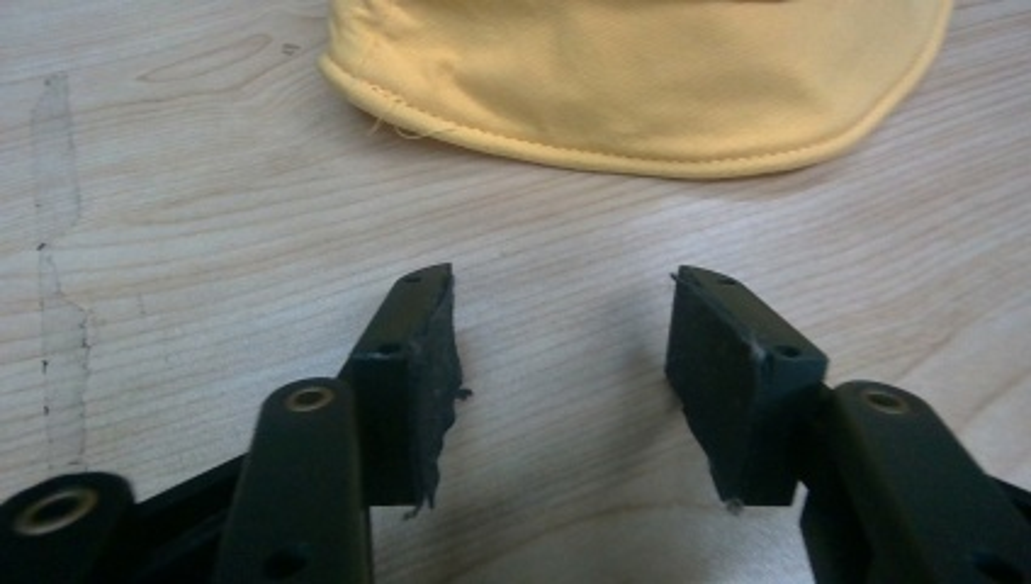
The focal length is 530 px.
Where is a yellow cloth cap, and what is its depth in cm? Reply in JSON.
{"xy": [689, 88], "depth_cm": 11.6}
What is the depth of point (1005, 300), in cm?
11.8
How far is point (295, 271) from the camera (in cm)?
12.0
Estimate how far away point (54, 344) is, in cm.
11.2
